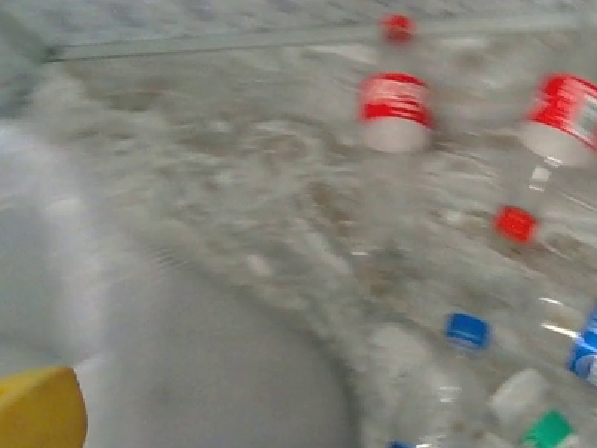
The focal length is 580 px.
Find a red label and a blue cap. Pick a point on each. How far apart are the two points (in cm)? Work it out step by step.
Red label: at (572, 104), depth: about 43.2 cm
Blue cap: at (467, 328), depth: about 40.7 cm
Gap across the image: about 18.1 cm
Depth gap = 43.2 - 40.7 = 2.5 cm
Total distance = sqrt(gap across the image^2 + depth gap^2) = sqrt(18.1^2 + 2.5^2) = 18.3 cm
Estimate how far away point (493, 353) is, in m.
0.432
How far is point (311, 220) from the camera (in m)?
0.541
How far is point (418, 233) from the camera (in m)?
0.497
